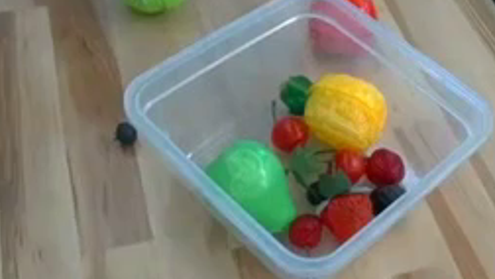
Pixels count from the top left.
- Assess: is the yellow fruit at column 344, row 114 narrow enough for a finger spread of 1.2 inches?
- no
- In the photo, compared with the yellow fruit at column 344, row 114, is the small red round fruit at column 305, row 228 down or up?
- down
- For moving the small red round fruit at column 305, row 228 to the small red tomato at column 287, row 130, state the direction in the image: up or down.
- up
